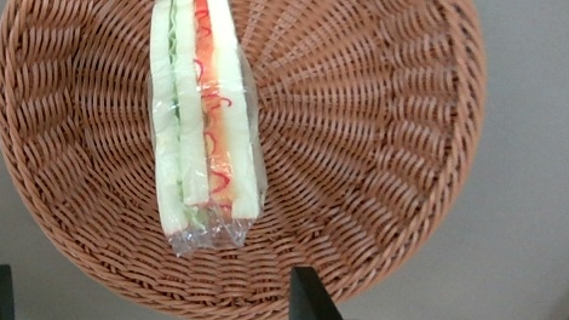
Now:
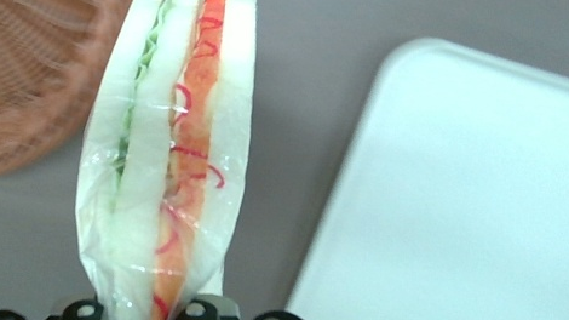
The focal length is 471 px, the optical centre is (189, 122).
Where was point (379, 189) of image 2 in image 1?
out of view
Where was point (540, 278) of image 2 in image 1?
out of view
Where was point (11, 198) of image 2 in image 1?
hidden
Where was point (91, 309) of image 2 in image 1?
on the gripper
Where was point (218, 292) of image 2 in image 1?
moved
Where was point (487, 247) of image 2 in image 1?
out of view
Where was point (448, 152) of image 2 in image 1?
out of view
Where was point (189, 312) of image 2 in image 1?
on the gripper
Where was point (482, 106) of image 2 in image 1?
out of view
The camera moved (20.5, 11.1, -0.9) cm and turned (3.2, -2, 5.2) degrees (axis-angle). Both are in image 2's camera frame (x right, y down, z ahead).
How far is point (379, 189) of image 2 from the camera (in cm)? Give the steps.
Same point in image 1: out of view, so can't triangulate
Depth by eye ≈ 34.7 cm
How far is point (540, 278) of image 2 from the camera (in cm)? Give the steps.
Same point in image 1: out of view, so can't triangulate
Depth by eye ≈ 35.0 cm
